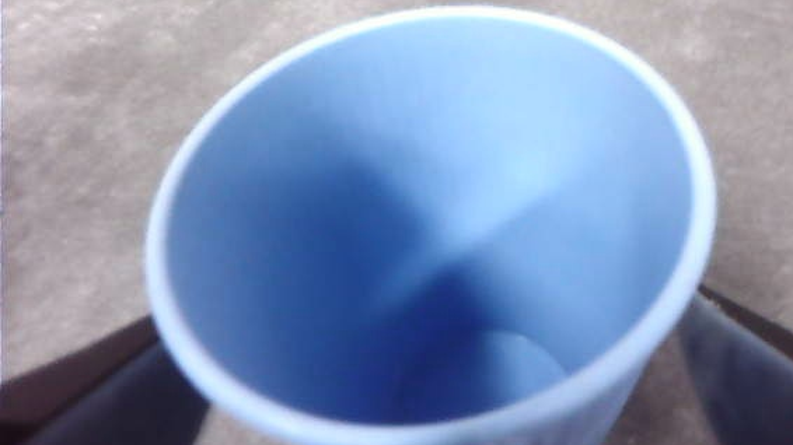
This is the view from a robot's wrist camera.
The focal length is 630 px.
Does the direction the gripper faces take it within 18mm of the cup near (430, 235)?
yep
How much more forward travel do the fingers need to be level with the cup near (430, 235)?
roughly 2.2cm
